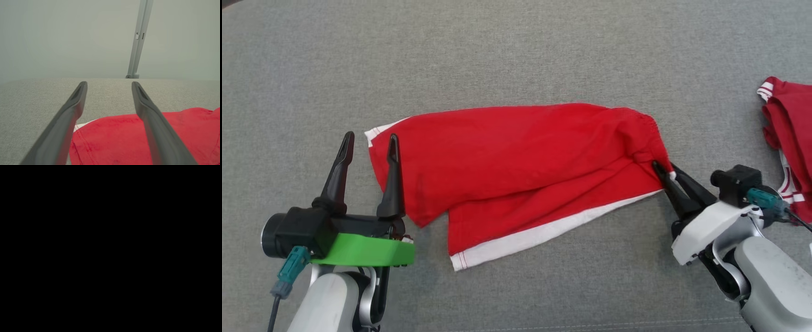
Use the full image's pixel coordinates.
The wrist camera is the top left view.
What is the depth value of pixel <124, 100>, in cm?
approx. 30.4 cm
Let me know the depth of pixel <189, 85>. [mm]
approx. 431 mm
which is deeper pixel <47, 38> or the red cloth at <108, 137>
pixel <47, 38>
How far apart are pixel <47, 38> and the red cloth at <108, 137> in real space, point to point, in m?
approx. 0.599 m
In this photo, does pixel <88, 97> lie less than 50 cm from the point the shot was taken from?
yep
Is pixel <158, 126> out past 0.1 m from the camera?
nope
